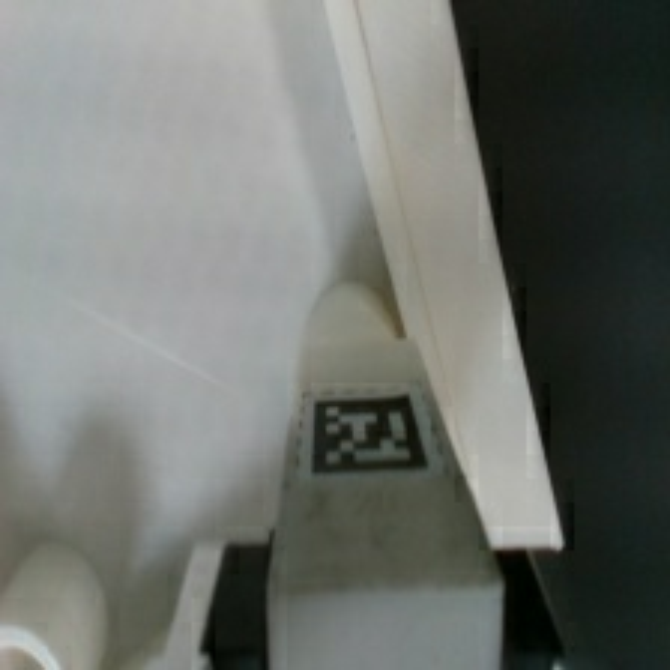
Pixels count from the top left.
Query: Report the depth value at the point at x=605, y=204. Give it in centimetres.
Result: roughly 15.3 centimetres
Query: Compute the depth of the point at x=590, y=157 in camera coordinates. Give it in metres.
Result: roughly 0.150 metres
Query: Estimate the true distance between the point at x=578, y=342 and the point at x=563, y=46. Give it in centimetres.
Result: roughly 5.5 centimetres
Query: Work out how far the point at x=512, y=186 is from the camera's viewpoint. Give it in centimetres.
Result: roughly 15.1 centimetres
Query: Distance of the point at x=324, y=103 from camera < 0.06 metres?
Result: no
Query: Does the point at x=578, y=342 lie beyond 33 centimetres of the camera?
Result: no
